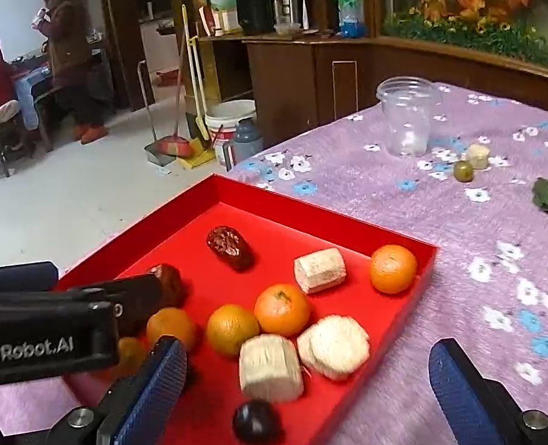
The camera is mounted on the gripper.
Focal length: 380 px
Give the pixel coordinates of a pale cylindrical chunk.
(333, 347)

What distance separates point (386, 352) from the camera?
8.8 inches.

In this image, which is closer: point (81, 231) or point (498, 303)?
Point (498, 303).

Point to the small green fruit.
(463, 172)

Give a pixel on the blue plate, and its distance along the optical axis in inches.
I don't see a blue plate.

